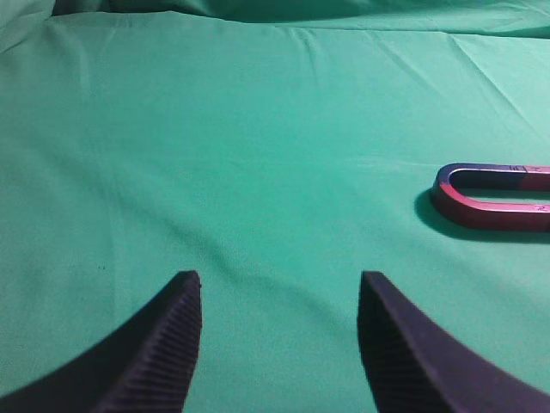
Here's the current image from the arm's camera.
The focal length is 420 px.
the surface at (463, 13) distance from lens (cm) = 61
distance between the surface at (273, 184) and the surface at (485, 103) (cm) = 26
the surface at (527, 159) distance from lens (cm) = 37
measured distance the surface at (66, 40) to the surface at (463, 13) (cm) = 53
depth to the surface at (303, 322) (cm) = 23
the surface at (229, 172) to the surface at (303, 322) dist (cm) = 14
